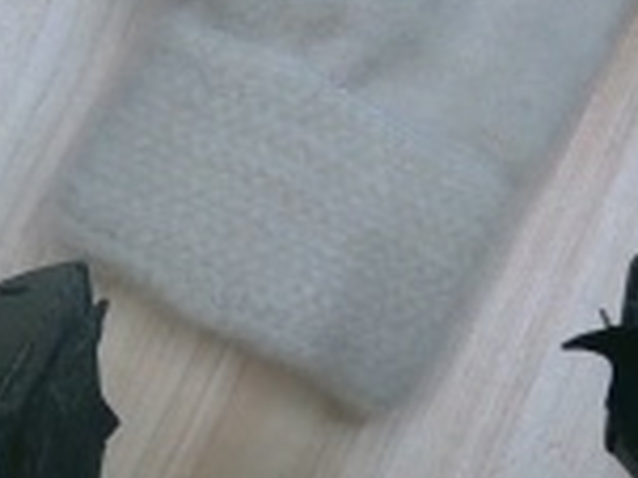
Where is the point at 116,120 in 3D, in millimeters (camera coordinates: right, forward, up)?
(-37, 168, 21)

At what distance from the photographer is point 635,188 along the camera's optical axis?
19.4cm

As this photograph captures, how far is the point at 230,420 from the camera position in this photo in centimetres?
17.3

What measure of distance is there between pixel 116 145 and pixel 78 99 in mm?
24

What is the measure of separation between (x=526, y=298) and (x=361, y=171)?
4.5 centimetres

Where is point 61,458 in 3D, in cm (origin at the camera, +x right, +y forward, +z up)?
(-2.5, 8.6, -2.1)

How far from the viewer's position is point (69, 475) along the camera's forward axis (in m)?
0.089

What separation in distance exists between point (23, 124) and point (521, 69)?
0.099 m

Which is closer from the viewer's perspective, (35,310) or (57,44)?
(35,310)

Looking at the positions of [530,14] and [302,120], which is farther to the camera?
[530,14]

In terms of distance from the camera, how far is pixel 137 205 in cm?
16.3

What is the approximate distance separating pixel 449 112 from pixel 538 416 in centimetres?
6.2

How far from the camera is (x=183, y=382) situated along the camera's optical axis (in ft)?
0.569

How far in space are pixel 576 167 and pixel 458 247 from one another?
0.039 m

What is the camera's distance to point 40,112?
0.182m

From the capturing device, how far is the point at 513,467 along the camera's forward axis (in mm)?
178

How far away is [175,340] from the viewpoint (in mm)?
175

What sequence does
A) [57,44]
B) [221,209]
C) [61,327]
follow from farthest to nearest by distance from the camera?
[57,44] → [221,209] → [61,327]

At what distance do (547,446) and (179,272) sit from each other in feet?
0.262

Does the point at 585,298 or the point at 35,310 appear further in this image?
the point at 585,298

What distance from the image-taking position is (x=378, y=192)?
17.0 centimetres

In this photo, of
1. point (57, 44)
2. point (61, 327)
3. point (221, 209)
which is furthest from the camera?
point (57, 44)

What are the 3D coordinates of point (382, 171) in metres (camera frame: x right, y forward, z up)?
(0.011, 0.171, 0.012)
